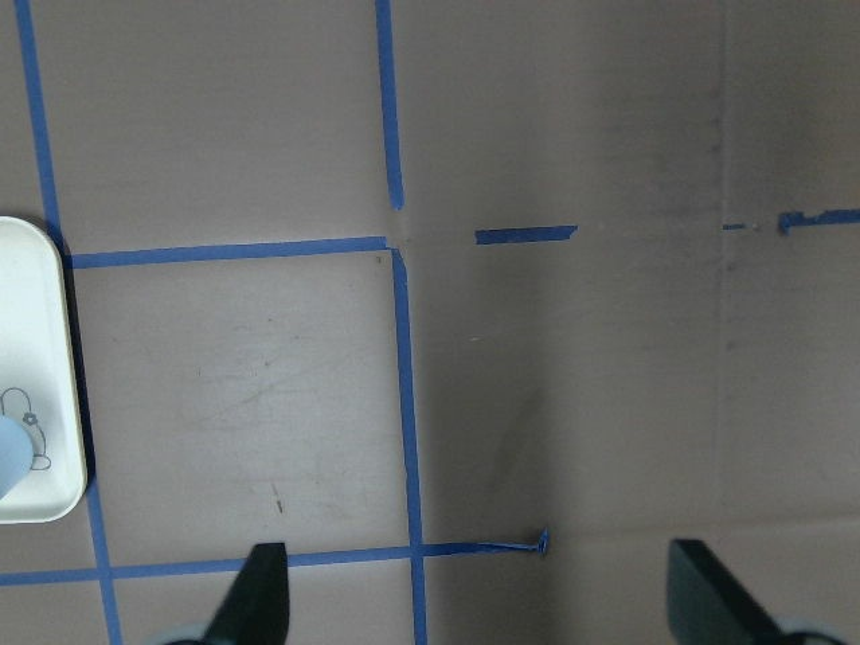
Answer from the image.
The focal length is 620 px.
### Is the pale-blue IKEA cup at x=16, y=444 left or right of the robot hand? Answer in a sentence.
The pale-blue IKEA cup at x=16, y=444 is positioned to the gripper's left.

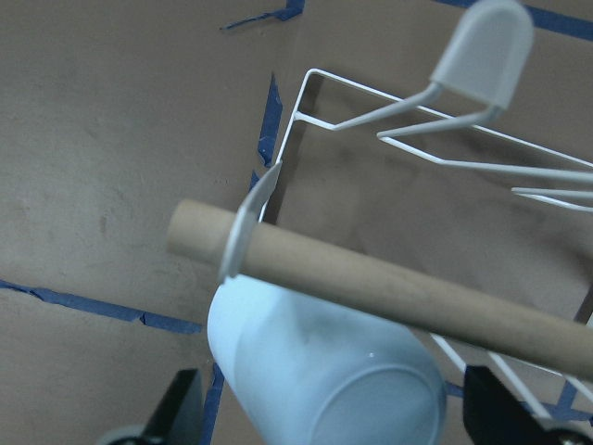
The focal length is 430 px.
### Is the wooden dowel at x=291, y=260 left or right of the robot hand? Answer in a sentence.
The wooden dowel at x=291, y=260 is positioned to the gripper's left.

